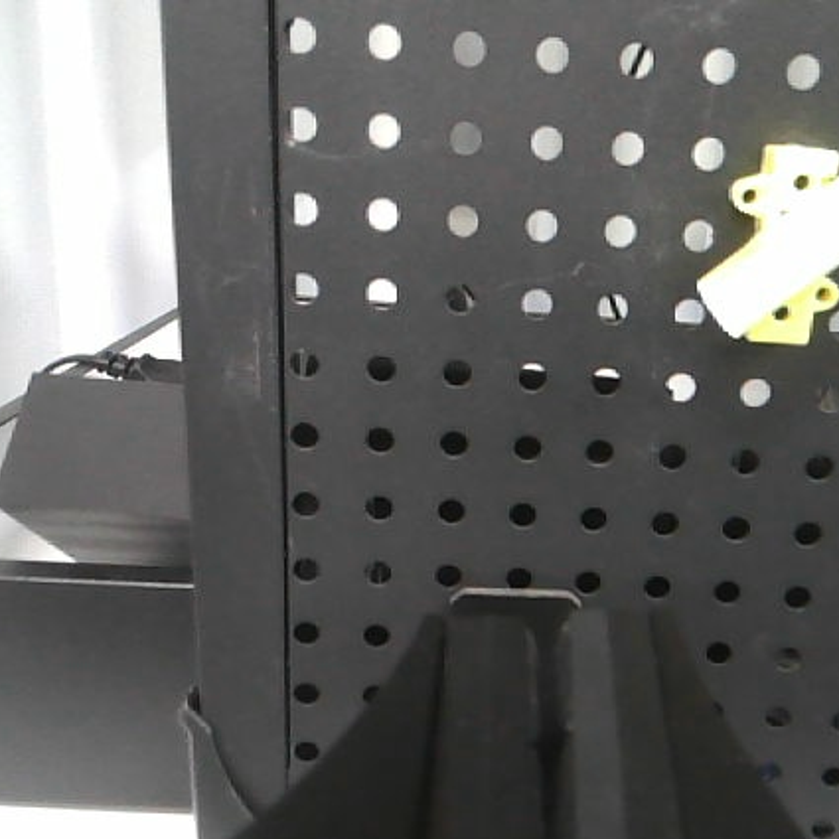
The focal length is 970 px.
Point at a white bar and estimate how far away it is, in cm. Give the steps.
Location: (794, 255)
Endpoints: (773, 219), (817, 280)
Size in pixels = √((817 - 773)² + (280 - 219)²) = 75 px
True size ≈ 1.4 cm
Distance from the camera = focal length · true size / size in pixels = 970 · 1.4 / 75 = 18.1 cm
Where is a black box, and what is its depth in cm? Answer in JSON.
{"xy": [83, 462], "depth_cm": 25.4}
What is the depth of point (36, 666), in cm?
24.4
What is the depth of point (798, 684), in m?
0.222
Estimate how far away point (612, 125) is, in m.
0.185
